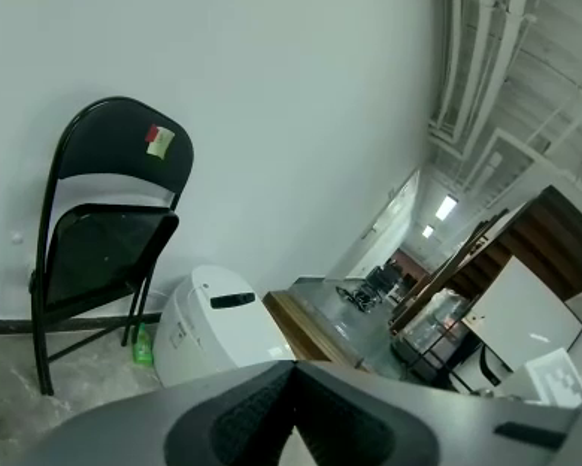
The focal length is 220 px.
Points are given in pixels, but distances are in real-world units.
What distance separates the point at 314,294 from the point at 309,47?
2297mm

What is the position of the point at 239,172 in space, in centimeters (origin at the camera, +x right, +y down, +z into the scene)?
(-22.1, -26.3, 95.1)

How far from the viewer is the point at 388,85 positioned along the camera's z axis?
4.130ft

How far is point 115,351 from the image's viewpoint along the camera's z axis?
0.817 meters

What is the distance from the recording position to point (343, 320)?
2.441 meters

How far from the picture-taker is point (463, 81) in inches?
56.06

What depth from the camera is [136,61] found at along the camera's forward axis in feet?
1.455

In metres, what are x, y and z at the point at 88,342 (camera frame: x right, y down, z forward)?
(-0.903, 0.473, 0.732)

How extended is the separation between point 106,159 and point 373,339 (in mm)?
2928

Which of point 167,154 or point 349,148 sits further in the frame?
point 349,148

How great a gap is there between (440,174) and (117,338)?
4.110 meters

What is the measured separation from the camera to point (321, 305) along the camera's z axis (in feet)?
7.907

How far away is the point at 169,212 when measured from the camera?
0.693 meters

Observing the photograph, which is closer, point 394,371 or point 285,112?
point 285,112

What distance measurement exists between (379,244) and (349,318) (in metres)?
2.150

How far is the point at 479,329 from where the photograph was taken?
5.706 ft

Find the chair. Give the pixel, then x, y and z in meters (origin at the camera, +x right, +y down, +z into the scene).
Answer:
(105,236), at (-0.505, 0.003, 0.513)

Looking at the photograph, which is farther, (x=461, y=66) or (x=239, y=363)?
(x=461, y=66)
